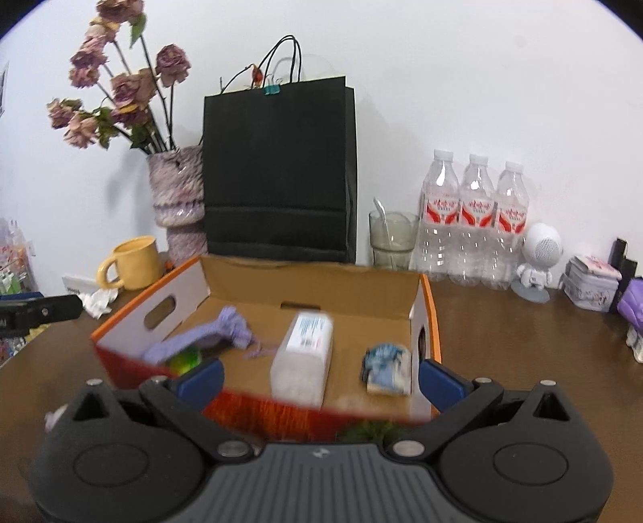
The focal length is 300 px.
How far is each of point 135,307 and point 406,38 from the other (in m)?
0.586

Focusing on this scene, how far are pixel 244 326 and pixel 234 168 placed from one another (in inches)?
10.50

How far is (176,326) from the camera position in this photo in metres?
0.381

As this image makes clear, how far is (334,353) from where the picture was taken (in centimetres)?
34.3

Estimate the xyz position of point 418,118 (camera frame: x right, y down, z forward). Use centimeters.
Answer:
(16.4, -29.2, 43.3)

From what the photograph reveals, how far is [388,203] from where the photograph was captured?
20.50 inches

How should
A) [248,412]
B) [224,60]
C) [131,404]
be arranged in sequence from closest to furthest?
[131,404], [248,412], [224,60]

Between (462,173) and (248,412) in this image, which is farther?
(462,173)

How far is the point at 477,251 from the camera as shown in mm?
463

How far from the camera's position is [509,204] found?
15.99 inches

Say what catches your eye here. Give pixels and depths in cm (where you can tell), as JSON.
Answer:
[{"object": "white figurine", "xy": [538, 257], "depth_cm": 41.3}, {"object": "purple knitted pouch", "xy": [217, 334], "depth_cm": 32.4}, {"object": "clear plastic container", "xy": [305, 354]}, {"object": "blue-white packet", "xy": [388, 368], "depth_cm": 28.1}, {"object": "glass", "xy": [392, 239]}, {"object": "box", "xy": [172, 305], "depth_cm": 37.6}]

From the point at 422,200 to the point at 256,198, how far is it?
0.899 ft

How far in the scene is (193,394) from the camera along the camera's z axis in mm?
98

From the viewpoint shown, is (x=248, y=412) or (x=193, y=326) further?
(x=193, y=326)

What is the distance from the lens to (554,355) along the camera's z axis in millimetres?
309

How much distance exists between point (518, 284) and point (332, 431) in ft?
1.515

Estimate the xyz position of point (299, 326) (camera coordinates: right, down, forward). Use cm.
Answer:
(-2.1, 3.4, 27.5)

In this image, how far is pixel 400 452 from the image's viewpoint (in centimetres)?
5.5
